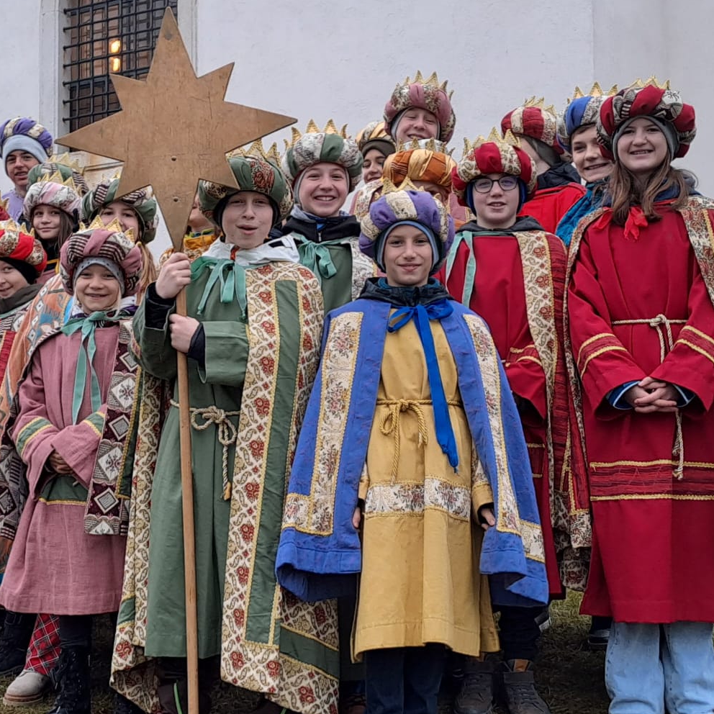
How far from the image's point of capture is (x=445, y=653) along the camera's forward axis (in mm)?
4017

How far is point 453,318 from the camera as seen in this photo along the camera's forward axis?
4006 millimetres

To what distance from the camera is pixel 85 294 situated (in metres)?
4.69

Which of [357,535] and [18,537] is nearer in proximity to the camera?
[357,535]

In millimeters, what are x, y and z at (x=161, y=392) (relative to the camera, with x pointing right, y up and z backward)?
(-645, -117, -4274)

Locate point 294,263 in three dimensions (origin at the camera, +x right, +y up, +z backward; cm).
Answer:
(-20, 30, -422)

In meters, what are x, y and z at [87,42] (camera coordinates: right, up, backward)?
(-2.80, 3.26, -13.35)

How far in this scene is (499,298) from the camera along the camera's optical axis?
4592 millimetres

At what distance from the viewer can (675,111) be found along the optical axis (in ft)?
14.4

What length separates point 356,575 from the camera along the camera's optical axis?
3940 millimetres

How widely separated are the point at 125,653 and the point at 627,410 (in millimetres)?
1765

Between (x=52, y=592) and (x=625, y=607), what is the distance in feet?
6.18

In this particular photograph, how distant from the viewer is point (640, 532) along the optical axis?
4.19 meters

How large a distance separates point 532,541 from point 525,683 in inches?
34.9

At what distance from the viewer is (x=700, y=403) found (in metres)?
4.18

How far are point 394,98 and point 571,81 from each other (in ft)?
15.0

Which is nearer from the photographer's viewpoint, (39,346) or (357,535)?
(357,535)

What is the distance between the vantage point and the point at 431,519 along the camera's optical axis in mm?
3796

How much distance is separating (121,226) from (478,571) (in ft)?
6.72

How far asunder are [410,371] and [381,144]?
2.30m
